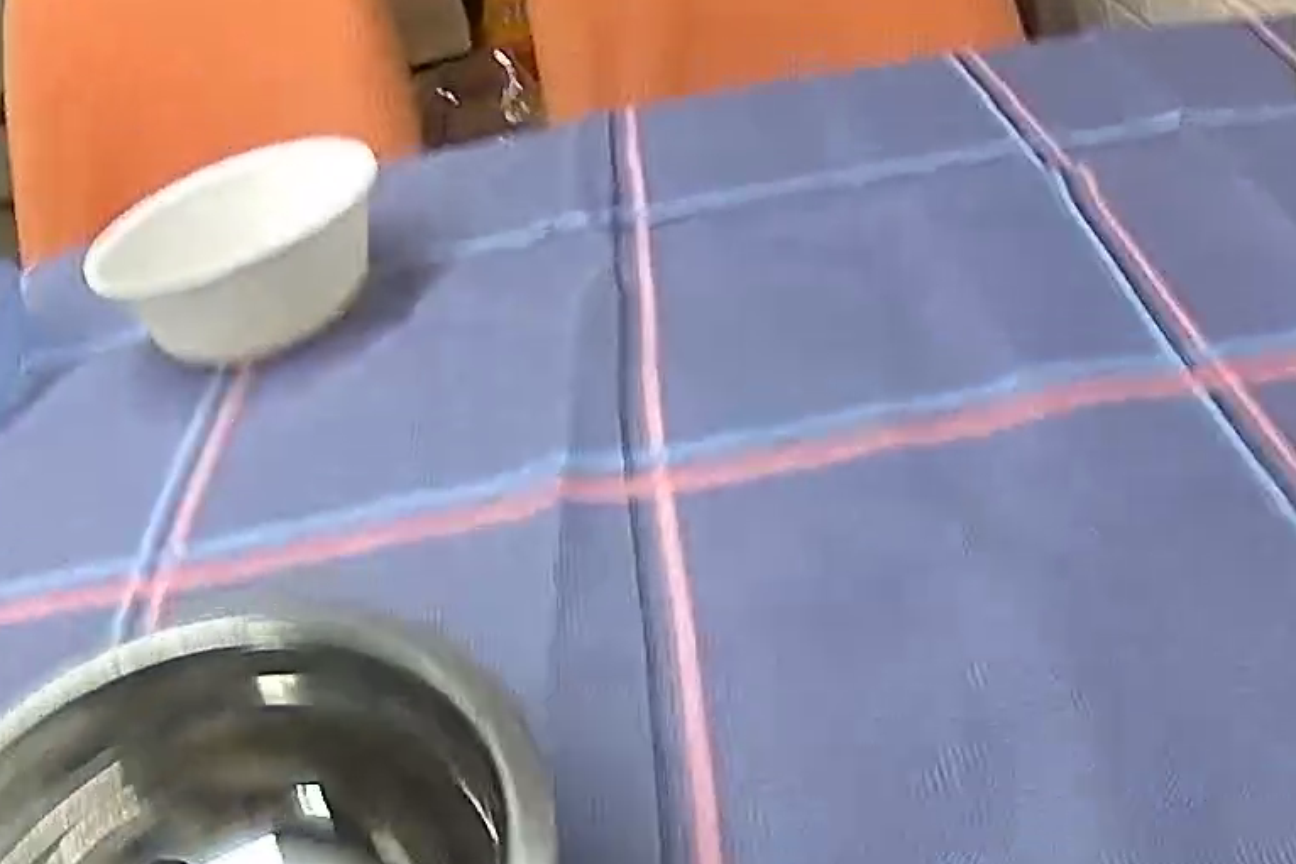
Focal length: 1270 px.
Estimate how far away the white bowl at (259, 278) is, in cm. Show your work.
Physical size ≈ 8.8 cm
Edge pixels: (125, 305), (366, 209)
Size in the image = √((366 − 125)² + (305 − 209)²) = 259 px
Distance = focal length × physical size / size in the image = 1270 × 8.8 / 259 = 43.2 cm
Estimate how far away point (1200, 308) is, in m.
0.33
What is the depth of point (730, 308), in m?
0.39
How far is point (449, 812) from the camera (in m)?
0.23
